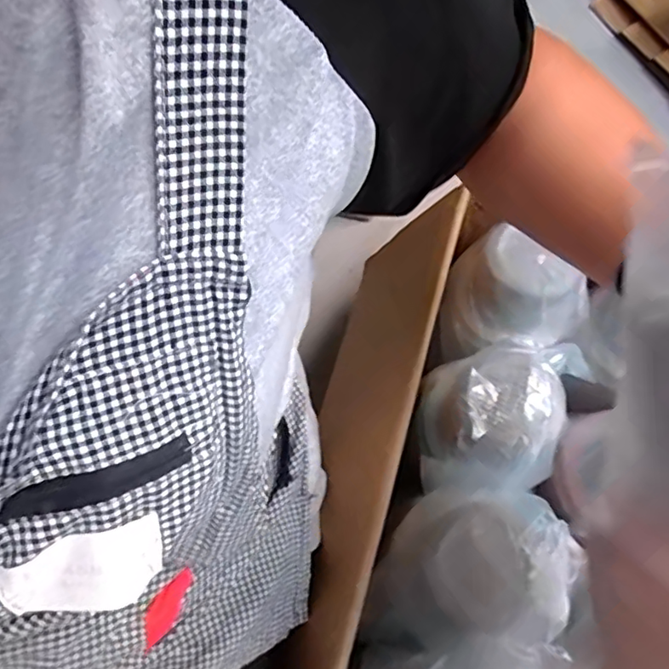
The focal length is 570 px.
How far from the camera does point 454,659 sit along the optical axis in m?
0.40

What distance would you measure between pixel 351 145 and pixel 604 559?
0.632 feet

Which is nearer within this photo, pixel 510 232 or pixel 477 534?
pixel 477 534

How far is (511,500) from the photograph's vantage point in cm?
45.3

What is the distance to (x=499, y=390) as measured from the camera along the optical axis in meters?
0.50

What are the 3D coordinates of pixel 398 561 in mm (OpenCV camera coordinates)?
(54, 192, 485)

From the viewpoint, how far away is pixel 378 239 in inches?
41.31

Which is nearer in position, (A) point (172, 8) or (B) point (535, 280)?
(A) point (172, 8)

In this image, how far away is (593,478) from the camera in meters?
0.51

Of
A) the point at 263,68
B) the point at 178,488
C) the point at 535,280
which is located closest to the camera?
the point at 263,68

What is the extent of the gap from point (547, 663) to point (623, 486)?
10.57 inches

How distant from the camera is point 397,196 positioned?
0.33 m

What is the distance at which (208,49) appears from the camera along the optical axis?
0.18m

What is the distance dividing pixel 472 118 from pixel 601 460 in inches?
13.50

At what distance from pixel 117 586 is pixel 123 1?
0.20m

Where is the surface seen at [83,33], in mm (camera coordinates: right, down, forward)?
(-70, -84, 160)

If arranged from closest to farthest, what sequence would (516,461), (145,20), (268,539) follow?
(145,20), (268,539), (516,461)

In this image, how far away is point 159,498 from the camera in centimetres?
21.9

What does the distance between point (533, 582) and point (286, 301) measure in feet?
1.00

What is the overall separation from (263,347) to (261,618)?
0.808 ft

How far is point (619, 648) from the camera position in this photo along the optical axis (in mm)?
215

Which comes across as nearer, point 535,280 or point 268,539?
point 268,539

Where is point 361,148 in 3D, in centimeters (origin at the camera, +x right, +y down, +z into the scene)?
(1.1, -7.9, 24.3)
